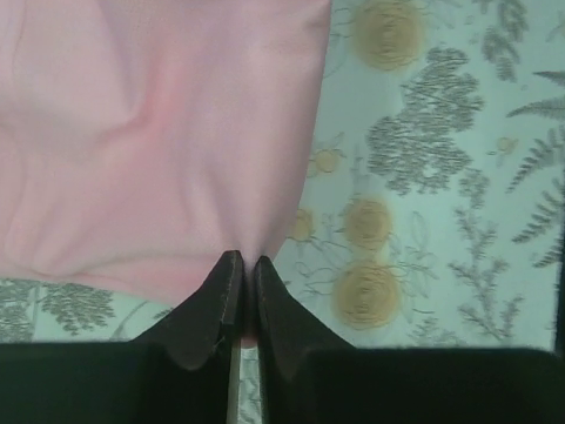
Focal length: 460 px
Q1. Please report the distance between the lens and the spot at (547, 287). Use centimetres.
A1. Estimated at 27.9 centimetres.

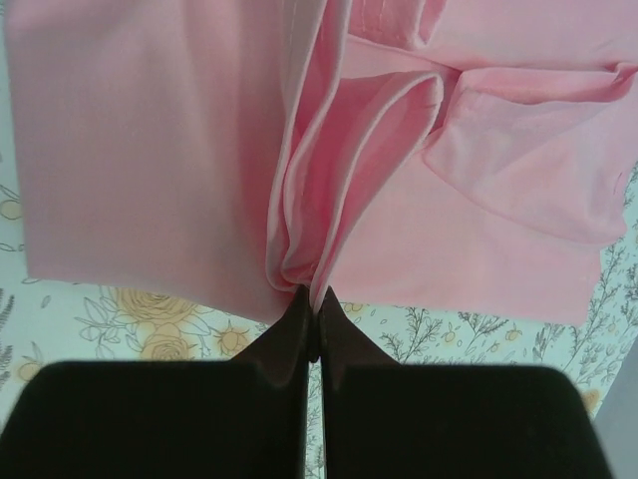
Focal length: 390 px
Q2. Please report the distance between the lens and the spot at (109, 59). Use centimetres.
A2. Estimated at 16.3 centimetres.

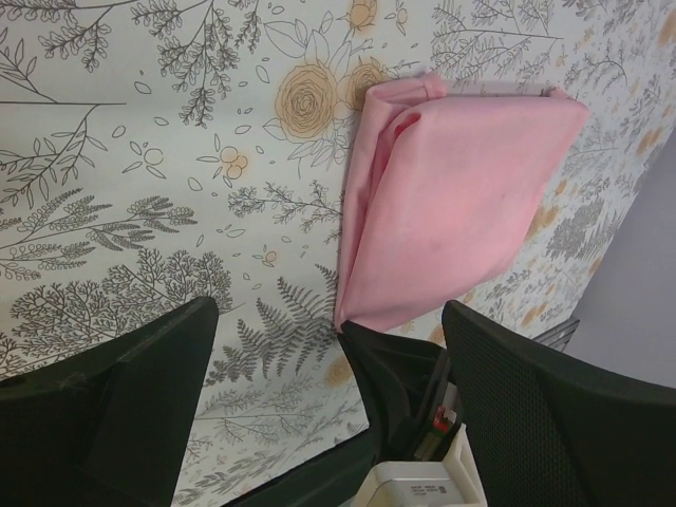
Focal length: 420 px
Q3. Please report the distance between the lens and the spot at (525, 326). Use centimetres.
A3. Estimated at 65.9 centimetres.

